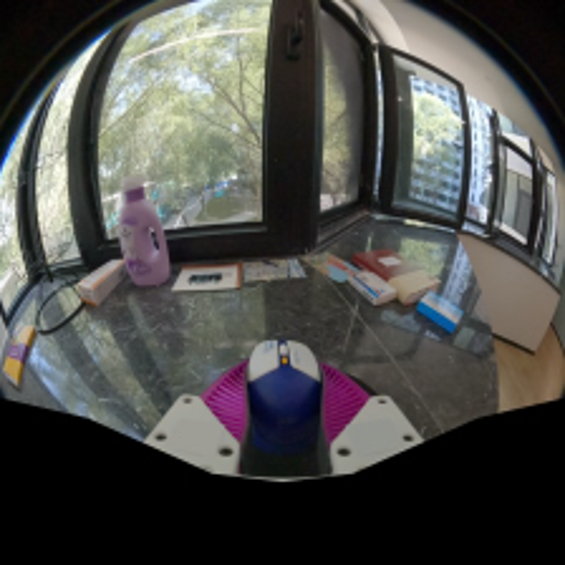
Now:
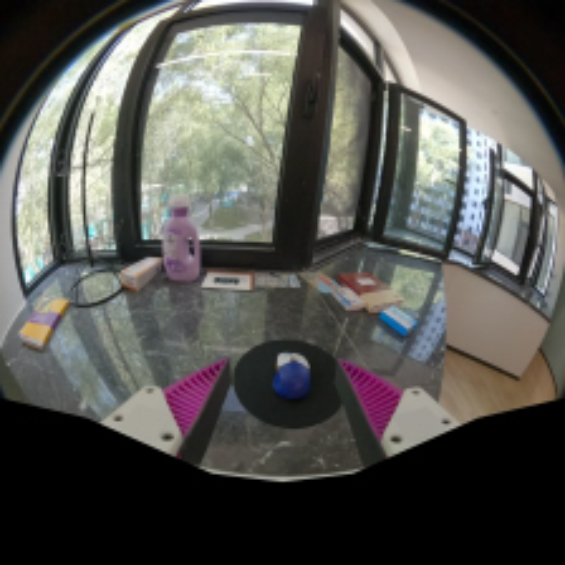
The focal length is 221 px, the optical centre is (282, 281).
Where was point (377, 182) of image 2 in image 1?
[378, 147]
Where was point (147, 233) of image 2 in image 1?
[111, 231]
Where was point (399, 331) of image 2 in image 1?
[446, 327]
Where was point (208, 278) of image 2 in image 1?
[181, 278]
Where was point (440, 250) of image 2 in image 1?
[453, 221]
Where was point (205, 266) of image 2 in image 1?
[178, 261]
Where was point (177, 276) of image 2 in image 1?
[143, 279]
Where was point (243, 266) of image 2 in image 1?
[227, 256]
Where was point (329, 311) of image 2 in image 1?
[350, 308]
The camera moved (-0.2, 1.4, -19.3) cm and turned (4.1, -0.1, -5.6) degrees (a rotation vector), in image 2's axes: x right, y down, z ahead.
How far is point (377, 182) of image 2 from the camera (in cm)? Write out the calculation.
Match in image 1: (378, 147)
Lens distortion: too large to triangulate
Depth by eye ≈ 118.7 cm
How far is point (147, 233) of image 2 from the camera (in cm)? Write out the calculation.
Match in image 1: (111, 231)
Lens distortion: too large to triangulate
Depth by eye ≈ 73.6 cm
